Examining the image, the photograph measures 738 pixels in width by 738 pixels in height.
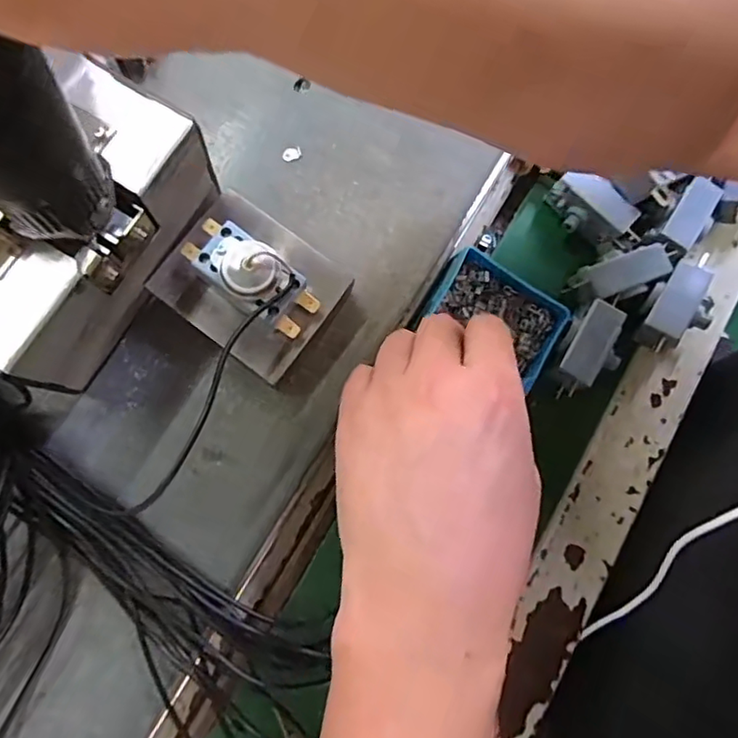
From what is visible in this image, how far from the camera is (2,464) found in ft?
0.822

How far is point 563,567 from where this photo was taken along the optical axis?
33.4cm

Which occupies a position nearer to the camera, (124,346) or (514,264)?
(124,346)

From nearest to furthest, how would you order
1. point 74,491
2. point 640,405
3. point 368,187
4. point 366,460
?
1. point 366,460
2. point 74,491
3. point 368,187
4. point 640,405

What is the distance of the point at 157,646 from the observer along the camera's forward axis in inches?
10.55

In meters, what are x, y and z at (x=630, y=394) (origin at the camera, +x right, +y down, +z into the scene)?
(0.149, 0.012, 0.349)

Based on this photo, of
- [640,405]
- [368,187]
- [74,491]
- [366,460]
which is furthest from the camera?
[640,405]

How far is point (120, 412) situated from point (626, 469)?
27.7 cm

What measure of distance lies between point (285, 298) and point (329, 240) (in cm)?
6.4

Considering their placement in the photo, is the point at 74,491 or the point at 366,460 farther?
the point at 74,491

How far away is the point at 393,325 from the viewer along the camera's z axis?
1.013 feet

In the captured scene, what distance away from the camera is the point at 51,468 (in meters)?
0.265

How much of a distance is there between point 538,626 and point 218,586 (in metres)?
0.170

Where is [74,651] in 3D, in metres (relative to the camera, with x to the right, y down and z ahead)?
(-0.137, 0.129, 0.270)

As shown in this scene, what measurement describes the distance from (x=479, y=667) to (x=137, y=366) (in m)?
0.201

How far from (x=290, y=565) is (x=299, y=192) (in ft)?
0.659

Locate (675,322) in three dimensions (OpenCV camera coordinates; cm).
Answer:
(16.7, -2.7, 32.9)

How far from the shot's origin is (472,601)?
203mm

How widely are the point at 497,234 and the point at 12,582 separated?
0.324 meters

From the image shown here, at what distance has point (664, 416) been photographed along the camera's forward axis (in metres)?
0.351

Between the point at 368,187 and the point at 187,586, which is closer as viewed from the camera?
the point at 187,586

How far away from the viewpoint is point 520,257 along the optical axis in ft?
1.207

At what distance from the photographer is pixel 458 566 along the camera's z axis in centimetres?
20.6
